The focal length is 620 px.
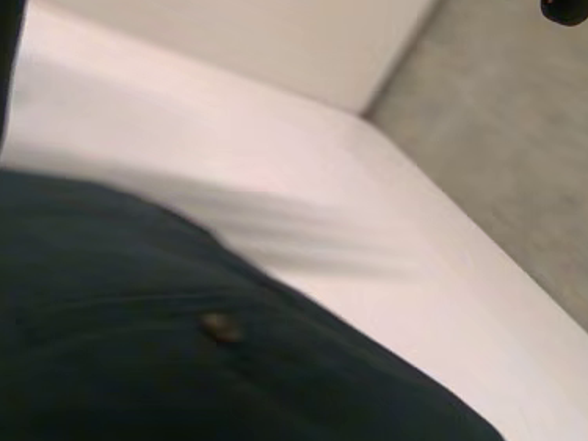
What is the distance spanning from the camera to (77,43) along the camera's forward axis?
60.1cm

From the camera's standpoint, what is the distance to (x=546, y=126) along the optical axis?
29.39 inches

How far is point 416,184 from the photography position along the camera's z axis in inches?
31.92

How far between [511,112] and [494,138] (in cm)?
4.1

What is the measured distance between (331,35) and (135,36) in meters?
0.276

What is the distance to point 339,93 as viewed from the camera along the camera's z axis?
3.004 feet

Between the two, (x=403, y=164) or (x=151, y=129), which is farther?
(x=403, y=164)

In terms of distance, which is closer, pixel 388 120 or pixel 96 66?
pixel 96 66

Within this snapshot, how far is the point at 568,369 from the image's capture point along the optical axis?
0.574 m

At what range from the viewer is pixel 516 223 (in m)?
0.761

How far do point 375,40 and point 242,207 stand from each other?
1.622ft

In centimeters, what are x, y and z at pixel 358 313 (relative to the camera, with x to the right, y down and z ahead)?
(4.6, 6.5, 45.0)

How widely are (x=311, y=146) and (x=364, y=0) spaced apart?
264 mm

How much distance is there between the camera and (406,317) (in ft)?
1.587

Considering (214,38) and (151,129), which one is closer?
(151,129)

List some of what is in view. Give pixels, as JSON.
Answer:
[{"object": "shorts", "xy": [130, 404]}]

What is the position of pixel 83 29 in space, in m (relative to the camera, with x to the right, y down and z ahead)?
(-0.224, -0.204, 0.648)

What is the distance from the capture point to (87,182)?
407mm
